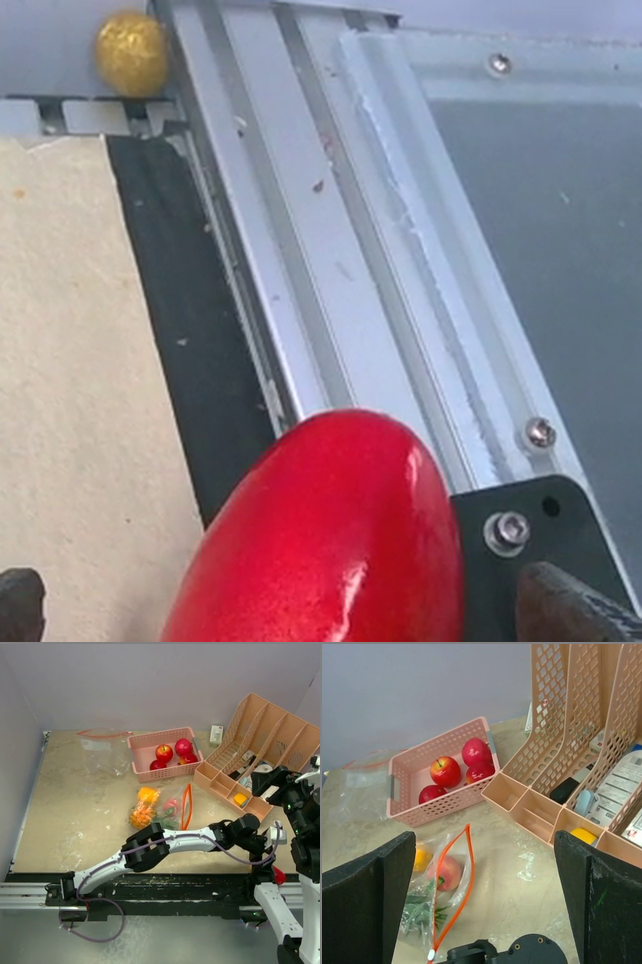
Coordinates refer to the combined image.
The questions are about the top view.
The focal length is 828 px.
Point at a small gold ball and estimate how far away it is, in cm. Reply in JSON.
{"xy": [132, 49], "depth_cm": 28.1}
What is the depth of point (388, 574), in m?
0.16
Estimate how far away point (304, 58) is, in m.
0.30
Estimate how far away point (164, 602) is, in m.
0.21
